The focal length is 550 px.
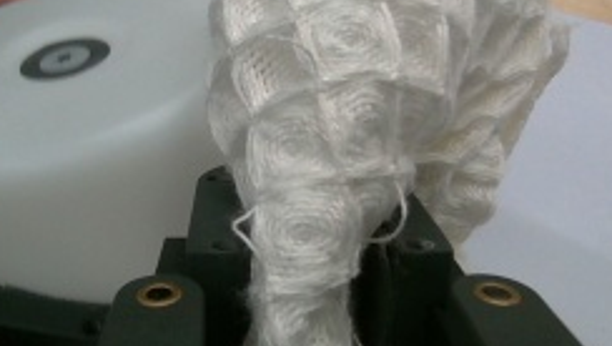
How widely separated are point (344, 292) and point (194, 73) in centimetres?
7.0

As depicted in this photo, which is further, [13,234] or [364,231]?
[13,234]

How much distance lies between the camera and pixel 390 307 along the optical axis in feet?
0.26

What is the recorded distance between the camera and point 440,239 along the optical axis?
80 millimetres

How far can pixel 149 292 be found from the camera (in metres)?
0.07

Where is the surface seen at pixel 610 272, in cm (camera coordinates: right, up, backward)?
(12.3, -4.0, -23.3)

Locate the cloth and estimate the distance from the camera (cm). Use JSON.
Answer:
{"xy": [372, 68], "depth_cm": 7.4}

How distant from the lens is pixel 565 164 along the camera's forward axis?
284 millimetres

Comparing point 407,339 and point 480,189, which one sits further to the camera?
point 480,189

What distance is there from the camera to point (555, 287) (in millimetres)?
228

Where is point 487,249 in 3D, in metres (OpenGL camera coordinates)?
(0.078, -0.033, -0.243)

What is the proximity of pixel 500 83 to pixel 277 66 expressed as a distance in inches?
1.73

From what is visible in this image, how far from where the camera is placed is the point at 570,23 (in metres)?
0.40

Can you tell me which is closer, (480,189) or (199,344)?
(199,344)

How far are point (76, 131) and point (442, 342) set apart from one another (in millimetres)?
84

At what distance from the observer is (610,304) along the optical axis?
0.725 ft

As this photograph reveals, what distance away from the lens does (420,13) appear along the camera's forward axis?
0.250ft

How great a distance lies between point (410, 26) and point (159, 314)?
0.05 metres
